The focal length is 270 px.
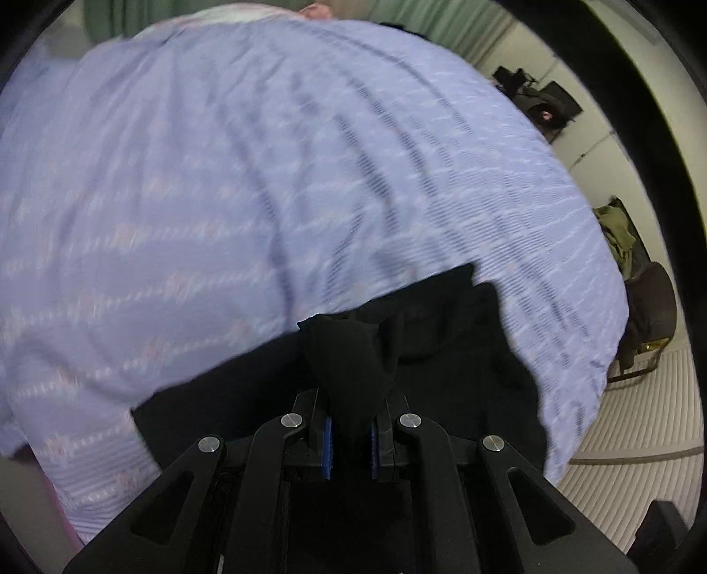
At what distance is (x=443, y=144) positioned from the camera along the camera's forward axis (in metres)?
0.455

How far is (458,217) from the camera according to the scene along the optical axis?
0.396 meters

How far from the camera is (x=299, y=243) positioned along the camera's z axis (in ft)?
0.947

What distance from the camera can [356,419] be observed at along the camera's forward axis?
82 millimetres

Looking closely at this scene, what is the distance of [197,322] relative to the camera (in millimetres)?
220

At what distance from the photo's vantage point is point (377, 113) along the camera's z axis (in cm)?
42.6

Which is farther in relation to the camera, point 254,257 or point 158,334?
point 254,257

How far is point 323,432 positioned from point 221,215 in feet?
0.847

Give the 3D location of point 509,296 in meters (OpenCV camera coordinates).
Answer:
(0.265, -0.003, 0.388)

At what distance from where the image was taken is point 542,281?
0.435 m

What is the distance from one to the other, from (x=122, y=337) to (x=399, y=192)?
0.384 meters

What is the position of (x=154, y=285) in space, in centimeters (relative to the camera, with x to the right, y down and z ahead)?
(-17.4, -1.1, 19.8)

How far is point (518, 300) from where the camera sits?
39.4 cm

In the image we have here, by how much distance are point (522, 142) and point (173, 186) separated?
1.016 metres

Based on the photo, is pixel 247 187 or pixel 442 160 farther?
pixel 442 160

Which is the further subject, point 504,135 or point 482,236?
point 504,135

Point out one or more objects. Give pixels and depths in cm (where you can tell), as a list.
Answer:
- bed cover (221, 198): 26.4 cm
- black pants (446, 353)

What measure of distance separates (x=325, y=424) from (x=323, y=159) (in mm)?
355
